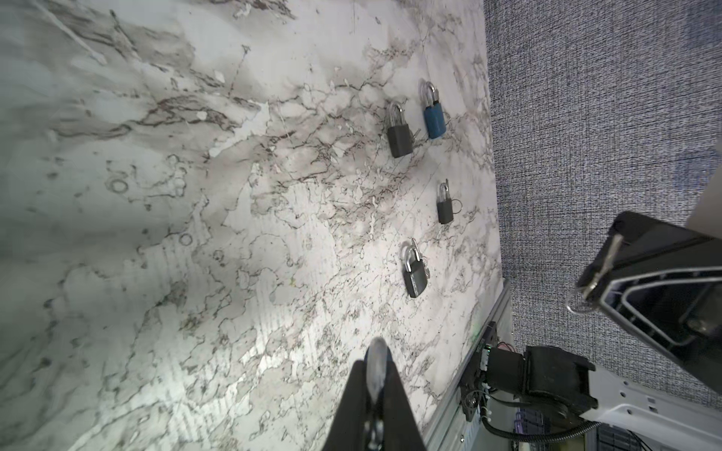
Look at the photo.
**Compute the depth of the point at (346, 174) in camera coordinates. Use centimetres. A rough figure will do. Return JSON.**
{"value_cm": 21}

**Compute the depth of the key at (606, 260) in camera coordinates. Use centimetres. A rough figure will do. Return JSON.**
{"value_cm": 13}

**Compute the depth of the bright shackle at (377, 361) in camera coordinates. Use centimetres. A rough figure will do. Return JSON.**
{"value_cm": 8}

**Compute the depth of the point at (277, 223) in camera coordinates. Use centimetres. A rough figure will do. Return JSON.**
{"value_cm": 16}

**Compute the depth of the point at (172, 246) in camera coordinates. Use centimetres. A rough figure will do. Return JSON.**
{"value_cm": 12}

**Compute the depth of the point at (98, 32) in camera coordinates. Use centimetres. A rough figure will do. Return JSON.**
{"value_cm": 10}

